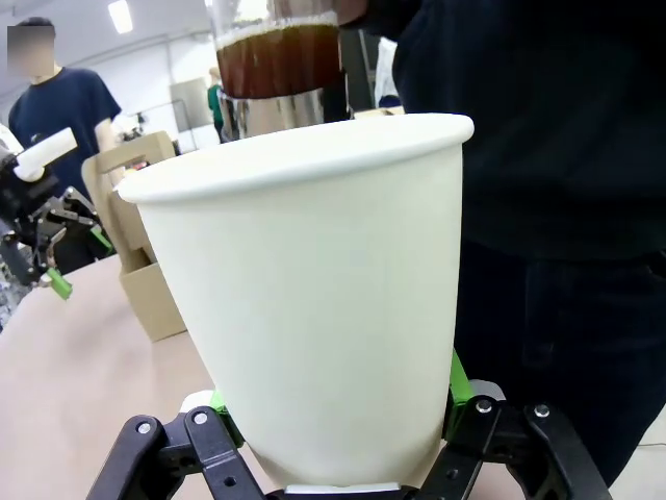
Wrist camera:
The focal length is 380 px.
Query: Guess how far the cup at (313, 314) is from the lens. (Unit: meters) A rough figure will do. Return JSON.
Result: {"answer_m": 0.06}
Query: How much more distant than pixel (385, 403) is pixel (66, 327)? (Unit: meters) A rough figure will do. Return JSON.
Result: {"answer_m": 0.40}
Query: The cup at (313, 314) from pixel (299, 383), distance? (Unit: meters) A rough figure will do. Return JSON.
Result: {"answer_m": 0.02}
